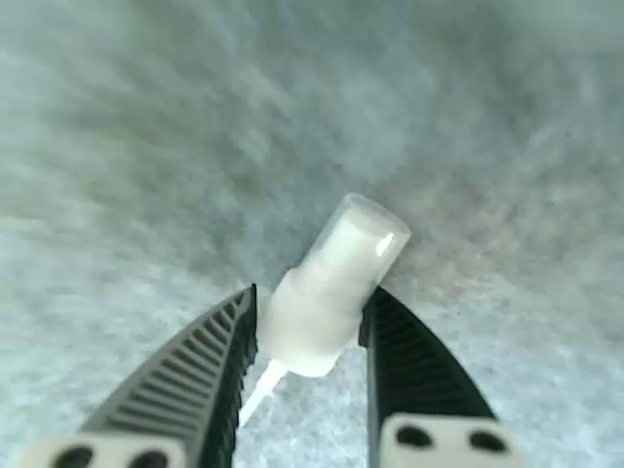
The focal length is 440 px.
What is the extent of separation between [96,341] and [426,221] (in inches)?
4.46

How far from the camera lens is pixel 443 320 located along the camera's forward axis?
0.13m

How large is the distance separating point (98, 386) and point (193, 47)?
4.66 inches

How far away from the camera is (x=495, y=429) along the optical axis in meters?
0.08

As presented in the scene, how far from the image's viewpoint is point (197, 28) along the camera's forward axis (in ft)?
0.35

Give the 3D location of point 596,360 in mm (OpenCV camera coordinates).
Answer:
(88, 38, 137)

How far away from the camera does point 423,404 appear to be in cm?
8.4

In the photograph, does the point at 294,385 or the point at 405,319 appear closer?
the point at 405,319

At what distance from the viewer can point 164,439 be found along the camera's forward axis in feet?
0.25

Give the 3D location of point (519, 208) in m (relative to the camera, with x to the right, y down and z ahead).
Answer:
(0.056, -0.008, 0.118)

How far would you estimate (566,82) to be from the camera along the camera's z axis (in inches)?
4.13

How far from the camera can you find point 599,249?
122 mm

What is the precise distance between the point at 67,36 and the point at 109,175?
35 millimetres

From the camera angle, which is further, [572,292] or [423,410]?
[572,292]

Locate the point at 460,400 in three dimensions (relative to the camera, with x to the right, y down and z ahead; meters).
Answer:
(0.029, 0.031, 0.084)

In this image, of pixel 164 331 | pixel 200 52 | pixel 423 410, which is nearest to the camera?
pixel 423 410

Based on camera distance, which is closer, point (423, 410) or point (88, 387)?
point (423, 410)

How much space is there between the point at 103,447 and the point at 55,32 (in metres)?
0.10

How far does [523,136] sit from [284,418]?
0.12 m

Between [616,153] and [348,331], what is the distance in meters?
0.08

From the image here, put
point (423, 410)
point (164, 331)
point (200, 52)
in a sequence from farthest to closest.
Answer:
point (164, 331) > point (200, 52) > point (423, 410)

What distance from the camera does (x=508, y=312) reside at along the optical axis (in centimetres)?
13.2

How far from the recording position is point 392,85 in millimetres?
108
